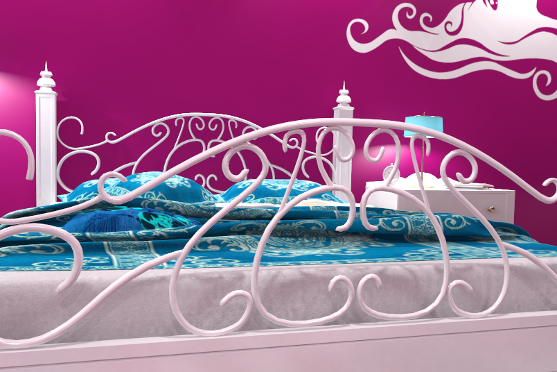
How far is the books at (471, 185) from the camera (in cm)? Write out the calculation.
Opposite edges: (453, 185), (493, 185)
True size ≈ 23.8 cm
Apparent size = 493 - 453 = 40 px
Focal length ≈ 610 px
Depth = focal length · true size / apparent size = 610 · 23.8 / 40 = 362.9 cm
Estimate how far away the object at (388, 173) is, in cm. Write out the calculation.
Opposite edges: (385, 167), (397, 181)
True size ≈ 10.7 cm
Apparent size = √((397 - 385)² + (181 - 167)²) = 18 px
Depth = focal length · true size / apparent size = 610 · 10.7 / 18 = 362.6 cm
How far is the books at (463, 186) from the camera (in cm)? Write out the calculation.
Opposite edges: (443, 187), (483, 186)
True size ≈ 23.9 cm
Apparent size = √((483 - 443)² + (187 - 186)²) = 40 px
Depth = focal length · true size / apparent size = 610 · 23.9 / 40 = 364.5 cm
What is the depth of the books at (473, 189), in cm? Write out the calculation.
Opposite edges: (458, 189), (488, 188)
True size ≈ 18.0 cm
Apparent size = √((488 - 458)² + (189 - 188)²) = 30 px
Depth = focal length · true size / apparent size = 610 · 18.0 / 30 = 366.0 cm
